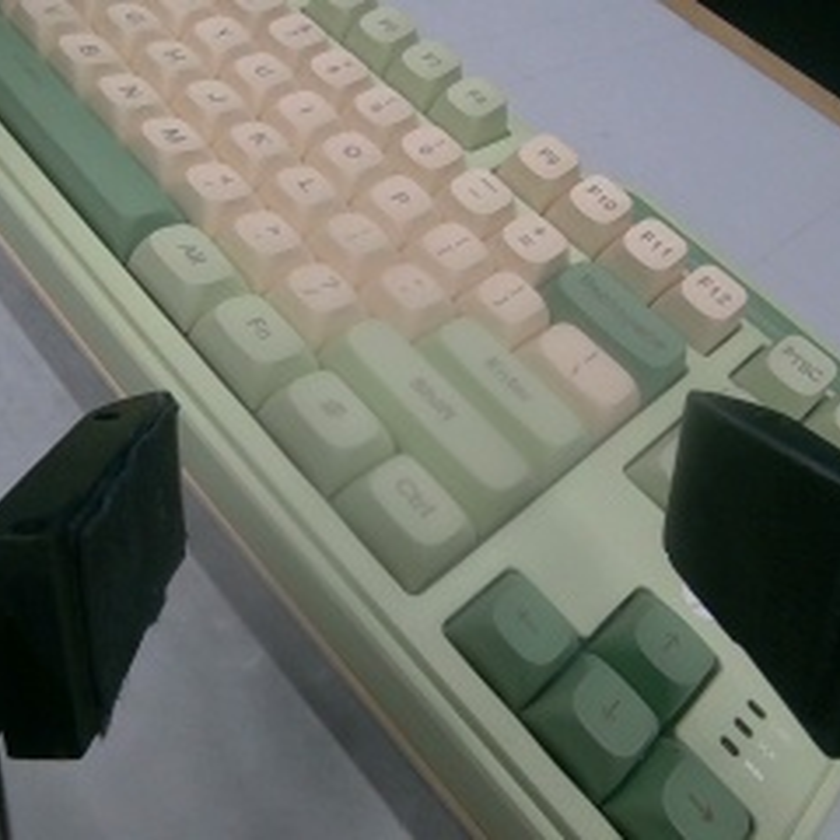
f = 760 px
Suppose someone pokes the spacebar so it slides left in the picture; does it go toward the centre or away from the centre of the frame?
1) toward the centre
2) away from the centre

2

Which half of the photo would you search to find the spacebar, right or left?
1) right
2) left

2

